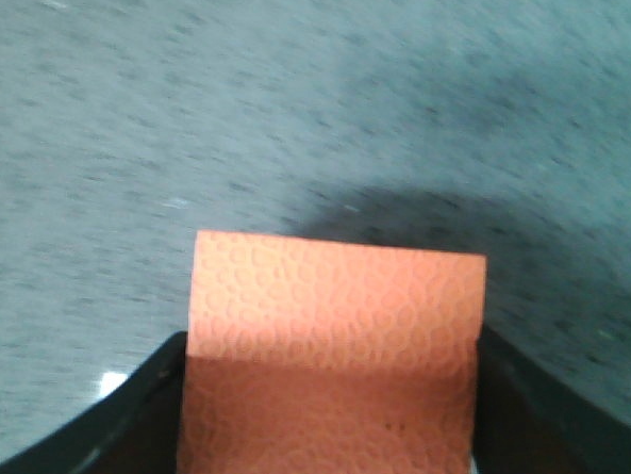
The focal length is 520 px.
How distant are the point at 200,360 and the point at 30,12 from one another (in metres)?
0.178

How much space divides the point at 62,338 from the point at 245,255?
4.82 inches

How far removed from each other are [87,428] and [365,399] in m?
0.051

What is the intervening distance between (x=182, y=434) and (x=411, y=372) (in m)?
0.045

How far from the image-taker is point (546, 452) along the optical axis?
7.4 cm

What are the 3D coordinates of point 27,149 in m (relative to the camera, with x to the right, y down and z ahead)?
(-0.111, -0.034, 0.203)

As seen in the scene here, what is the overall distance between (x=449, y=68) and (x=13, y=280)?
0.591 feet

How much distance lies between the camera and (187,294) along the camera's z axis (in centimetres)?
19.3

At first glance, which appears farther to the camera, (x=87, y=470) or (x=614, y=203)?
(x=614, y=203)

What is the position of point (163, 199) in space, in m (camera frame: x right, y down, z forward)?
(-0.057, -0.014, 0.196)

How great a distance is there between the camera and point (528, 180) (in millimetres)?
184

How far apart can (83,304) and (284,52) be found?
0.119 metres

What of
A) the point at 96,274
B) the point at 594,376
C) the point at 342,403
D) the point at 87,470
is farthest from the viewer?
the point at 96,274

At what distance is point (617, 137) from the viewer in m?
0.182

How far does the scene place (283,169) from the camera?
0.191m

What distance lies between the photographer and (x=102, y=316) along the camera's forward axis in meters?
0.196

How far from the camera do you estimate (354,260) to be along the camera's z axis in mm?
108

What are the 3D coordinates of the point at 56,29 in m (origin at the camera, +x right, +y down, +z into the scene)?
(-0.101, -0.081, 0.206)

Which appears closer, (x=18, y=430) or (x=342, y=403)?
(x=342, y=403)

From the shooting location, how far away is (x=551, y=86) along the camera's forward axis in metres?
0.185

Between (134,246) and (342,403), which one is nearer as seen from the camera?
(342,403)

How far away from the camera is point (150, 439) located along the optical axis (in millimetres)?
86

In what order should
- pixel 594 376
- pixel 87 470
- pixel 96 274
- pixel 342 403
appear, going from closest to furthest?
1. pixel 87 470
2. pixel 342 403
3. pixel 594 376
4. pixel 96 274
